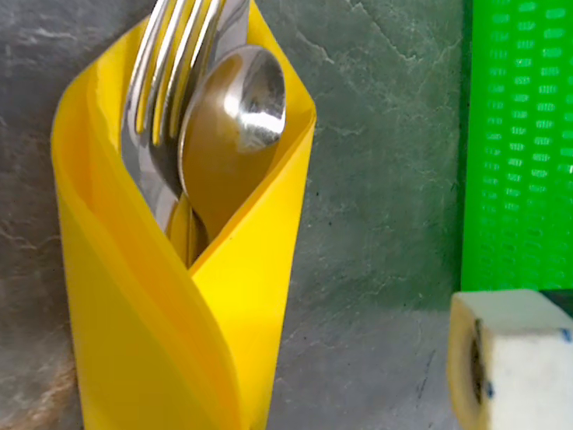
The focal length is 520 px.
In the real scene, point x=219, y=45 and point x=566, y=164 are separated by 7.2 inches, point to point.
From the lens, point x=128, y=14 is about 5.4 inches away.
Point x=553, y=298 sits 5.4 inches from the camera.
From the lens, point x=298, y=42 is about 7.6 inches away.
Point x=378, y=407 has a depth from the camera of 11.0 inches.
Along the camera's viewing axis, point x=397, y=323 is 11.1 inches out.
